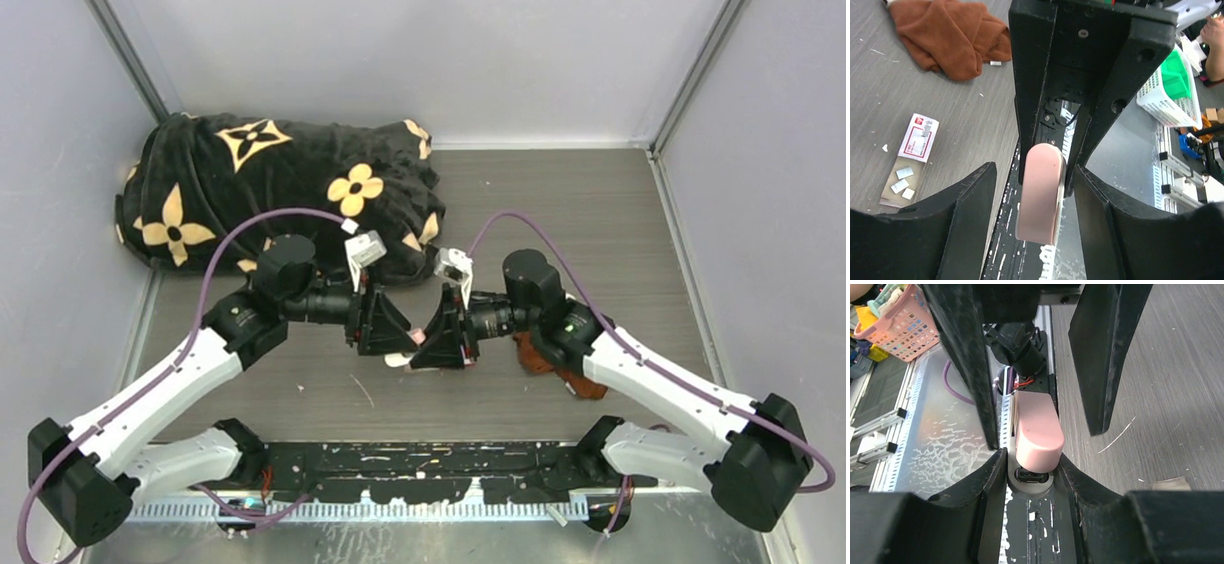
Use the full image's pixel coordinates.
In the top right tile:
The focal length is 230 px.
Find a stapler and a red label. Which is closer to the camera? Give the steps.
Stapler: pixel (1040, 192), depth ≈ 13.7 cm
Red label: pixel (919, 137), depth ≈ 33.4 cm
Compare the depths: 13.7 < 33.4
Answer: stapler
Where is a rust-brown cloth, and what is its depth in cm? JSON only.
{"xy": [949, 35], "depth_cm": 37.1}
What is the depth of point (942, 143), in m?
0.364
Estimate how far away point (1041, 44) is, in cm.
11.3
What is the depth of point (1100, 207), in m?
0.087
